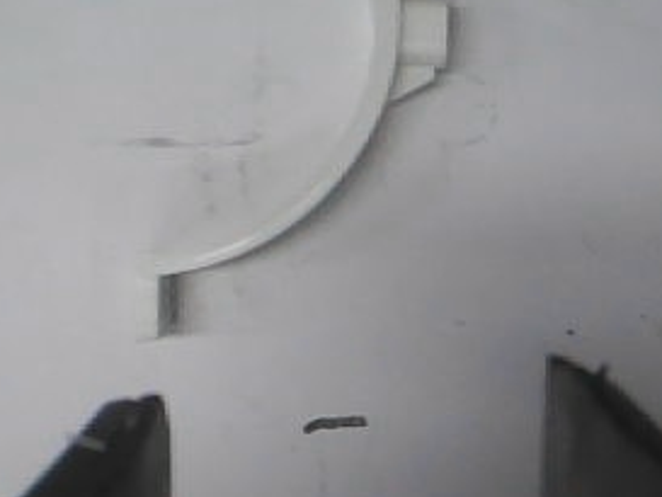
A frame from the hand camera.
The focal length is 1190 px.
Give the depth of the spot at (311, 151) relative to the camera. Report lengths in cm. 30.3 cm
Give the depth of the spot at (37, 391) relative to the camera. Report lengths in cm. 30.2 cm
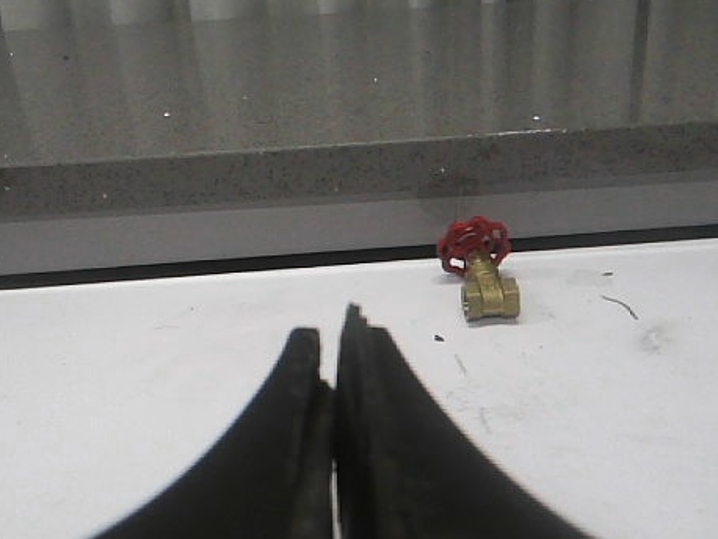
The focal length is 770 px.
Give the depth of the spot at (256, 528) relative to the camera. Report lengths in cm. 6.9 cm
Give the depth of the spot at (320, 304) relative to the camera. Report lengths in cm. 53.3 cm
